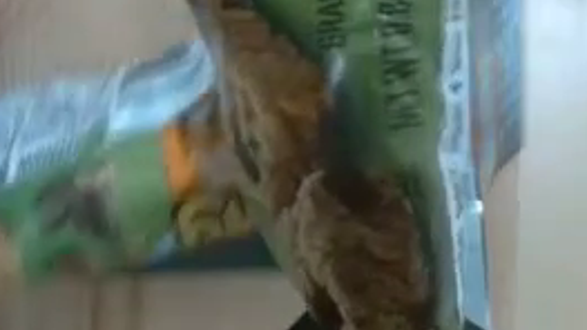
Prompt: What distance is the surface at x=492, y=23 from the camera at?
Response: 130 mm

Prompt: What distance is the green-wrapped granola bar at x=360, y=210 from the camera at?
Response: 78 mm

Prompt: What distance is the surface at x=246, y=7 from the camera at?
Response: 78 mm

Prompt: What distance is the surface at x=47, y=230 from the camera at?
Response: 117 mm

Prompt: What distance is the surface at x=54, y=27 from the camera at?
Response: 135 mm

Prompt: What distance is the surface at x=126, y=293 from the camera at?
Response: 138 mm

